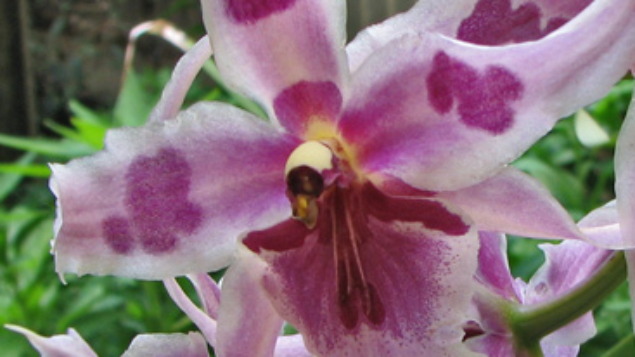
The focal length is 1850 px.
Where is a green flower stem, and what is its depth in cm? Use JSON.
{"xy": [566, 304], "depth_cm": 23.9}
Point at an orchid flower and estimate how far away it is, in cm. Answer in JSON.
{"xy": [343, 217], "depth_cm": 22.3}
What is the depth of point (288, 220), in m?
0.221
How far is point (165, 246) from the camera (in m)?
0.216
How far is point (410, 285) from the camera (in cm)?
22.5
